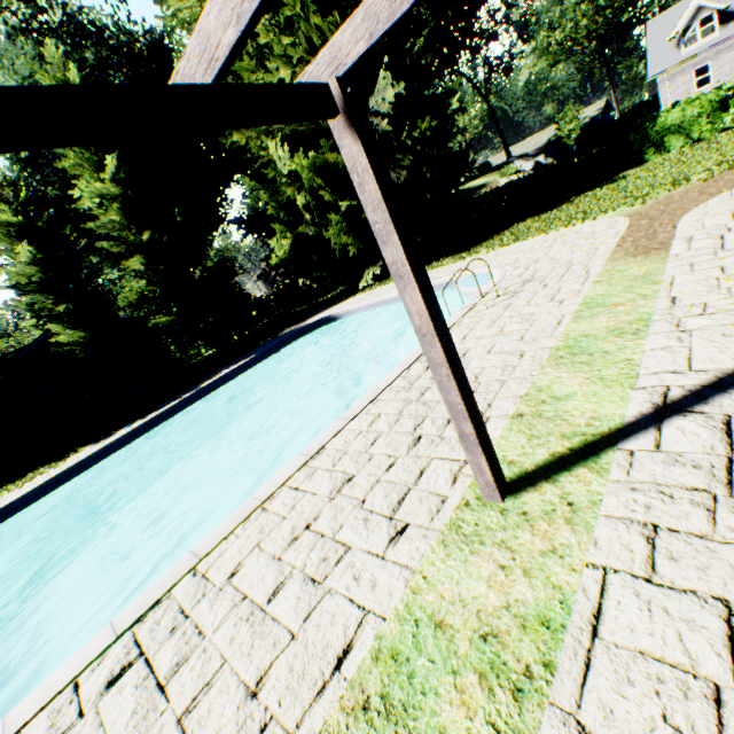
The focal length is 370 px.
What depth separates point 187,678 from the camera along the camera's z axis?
8.66ft

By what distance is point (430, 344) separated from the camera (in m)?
2.50

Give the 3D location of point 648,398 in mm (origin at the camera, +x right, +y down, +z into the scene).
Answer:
(2474, 277, 3225)

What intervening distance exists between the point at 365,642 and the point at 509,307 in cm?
617

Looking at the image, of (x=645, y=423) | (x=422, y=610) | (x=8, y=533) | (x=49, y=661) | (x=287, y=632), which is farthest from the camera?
(x=8, y=533)

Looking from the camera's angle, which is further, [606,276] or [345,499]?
[606,276]

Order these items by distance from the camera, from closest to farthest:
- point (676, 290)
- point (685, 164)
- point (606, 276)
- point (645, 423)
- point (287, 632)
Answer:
point (287, 632)
point (645, 423)
point (676, 290)
point (606, 276)
point (685, 164)

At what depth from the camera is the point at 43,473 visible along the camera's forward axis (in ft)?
38.2

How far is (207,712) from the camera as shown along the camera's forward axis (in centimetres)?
235

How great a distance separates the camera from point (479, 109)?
76500 mm

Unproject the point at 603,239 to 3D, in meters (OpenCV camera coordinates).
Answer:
(5.59, -3.02, 8.66)

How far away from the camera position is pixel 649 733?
149 cm

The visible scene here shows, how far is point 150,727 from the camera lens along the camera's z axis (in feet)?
7.93

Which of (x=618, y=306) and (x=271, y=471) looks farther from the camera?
(x=271, y=471)

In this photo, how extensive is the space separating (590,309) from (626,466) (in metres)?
3.48

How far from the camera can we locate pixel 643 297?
16.5ft

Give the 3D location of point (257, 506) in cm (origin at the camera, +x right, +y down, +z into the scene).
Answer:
(-129, 164, 431)

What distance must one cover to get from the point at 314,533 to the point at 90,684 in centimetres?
207

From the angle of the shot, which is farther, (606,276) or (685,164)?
(685,164)

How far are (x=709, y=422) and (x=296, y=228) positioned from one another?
70.3ft

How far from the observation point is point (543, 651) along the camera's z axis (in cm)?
189

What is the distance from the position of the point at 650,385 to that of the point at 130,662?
16.7 feet

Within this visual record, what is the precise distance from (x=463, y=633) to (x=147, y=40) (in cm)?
3979
